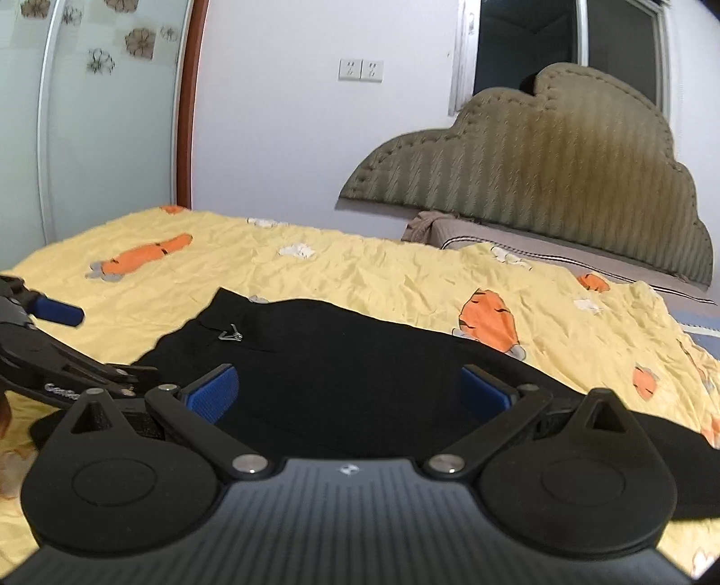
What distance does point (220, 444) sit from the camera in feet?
0.202

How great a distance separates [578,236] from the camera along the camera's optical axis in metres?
1.187

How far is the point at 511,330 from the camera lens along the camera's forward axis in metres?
0.429

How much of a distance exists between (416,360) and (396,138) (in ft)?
3.529

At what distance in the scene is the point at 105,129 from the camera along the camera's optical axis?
0.874 m

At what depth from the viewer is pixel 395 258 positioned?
2.066 feet

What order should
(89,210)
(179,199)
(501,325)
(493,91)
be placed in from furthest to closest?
(179,199), (493,91), (89,210), (501,325)

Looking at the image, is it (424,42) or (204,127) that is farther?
(204,127)

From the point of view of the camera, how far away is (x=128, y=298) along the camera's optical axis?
39.0 cm

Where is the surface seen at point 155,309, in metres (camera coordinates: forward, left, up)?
(0.381, 0.253, -0.028)

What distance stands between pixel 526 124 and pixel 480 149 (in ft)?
0.746

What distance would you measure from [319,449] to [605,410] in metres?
0.209

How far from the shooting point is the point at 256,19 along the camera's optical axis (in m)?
1.076

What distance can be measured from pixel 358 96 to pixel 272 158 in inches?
17.62

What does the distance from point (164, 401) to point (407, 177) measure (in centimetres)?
127.6

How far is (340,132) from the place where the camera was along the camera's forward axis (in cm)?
124.5

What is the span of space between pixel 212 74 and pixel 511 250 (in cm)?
142.7

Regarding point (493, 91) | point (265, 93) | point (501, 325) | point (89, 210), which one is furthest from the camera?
point (265, 93)

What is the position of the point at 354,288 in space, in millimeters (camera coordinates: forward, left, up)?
(494, -6, -1)

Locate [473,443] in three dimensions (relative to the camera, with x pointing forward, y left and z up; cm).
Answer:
(6.2, -2.6, -3.3)

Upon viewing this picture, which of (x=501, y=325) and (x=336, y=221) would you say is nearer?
(x=501, y=325)

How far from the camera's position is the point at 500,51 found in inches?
41.53

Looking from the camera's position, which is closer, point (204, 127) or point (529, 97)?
point (529, 97)
